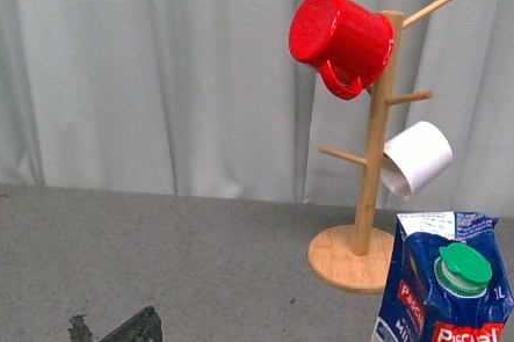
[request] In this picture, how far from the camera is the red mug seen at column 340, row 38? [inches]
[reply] ~15.3 inches
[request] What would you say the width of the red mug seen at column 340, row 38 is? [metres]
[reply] ~0.093 metres
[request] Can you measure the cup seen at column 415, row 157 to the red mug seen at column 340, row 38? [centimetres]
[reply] ~16.9 centimetres
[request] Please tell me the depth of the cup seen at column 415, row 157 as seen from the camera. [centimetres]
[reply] ~50.7 centimetres
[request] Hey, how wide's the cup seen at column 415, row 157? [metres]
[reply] ~0.088 metres
